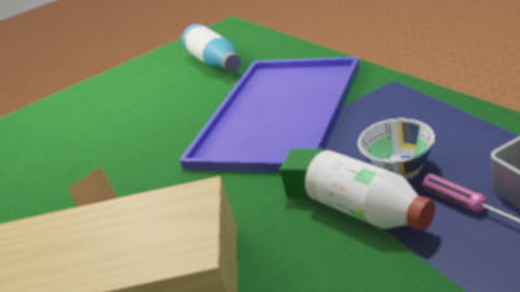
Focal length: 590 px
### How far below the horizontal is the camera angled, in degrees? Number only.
32

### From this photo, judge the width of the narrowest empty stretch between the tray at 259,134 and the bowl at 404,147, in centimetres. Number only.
6

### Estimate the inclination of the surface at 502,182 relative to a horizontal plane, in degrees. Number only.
90

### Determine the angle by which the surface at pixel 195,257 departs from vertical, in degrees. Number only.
90

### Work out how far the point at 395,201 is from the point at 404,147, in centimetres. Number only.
14

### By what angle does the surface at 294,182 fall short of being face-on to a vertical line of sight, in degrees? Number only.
90

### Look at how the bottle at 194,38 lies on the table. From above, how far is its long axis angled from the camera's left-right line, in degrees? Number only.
62

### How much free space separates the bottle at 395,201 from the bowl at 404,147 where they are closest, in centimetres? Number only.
1

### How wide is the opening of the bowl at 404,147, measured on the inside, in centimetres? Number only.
8

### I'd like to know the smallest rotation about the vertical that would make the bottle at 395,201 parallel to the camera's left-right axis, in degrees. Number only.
46

